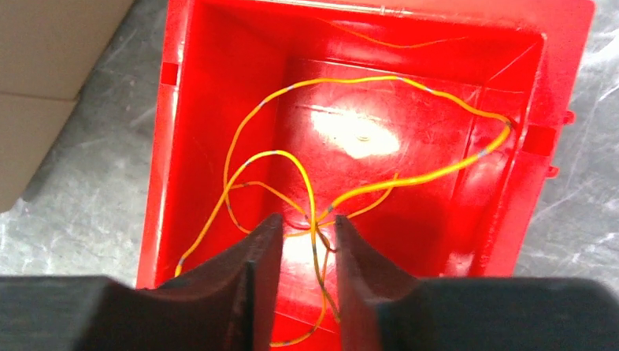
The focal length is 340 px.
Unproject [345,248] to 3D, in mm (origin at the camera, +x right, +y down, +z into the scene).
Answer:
(11, 21, 100)

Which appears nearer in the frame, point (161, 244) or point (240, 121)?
point (161, 244)

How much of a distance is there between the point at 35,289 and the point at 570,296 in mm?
51

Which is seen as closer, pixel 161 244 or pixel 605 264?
pixel 161 244

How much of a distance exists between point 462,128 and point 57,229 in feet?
0.899

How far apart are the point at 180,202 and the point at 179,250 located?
2.0cm

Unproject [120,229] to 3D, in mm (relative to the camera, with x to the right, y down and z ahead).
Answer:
(-126, 36, 230)

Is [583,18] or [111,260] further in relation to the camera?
[111,260]

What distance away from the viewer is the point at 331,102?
0.575 ft

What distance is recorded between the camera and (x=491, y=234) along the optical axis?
0.091 meters

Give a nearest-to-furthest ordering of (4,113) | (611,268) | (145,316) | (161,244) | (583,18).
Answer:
(145,316) < (583,18) < (161,244) < (611,268) < (4,113)

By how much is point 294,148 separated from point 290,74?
0.126 feet

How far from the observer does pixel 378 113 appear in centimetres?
16.9

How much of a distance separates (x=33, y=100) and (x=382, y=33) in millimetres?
193

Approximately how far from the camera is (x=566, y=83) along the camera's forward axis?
0.083 metres

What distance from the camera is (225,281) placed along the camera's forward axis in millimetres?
73

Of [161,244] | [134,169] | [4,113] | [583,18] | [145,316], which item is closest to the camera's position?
[145,316]

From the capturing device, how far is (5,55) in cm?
16.2

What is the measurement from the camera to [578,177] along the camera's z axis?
0.488 feet

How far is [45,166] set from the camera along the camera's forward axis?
243mm

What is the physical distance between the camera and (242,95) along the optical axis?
0.145 meters

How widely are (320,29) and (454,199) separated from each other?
10.0 centimetres

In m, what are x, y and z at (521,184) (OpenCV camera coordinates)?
(0.056, 0.002, 0.087)
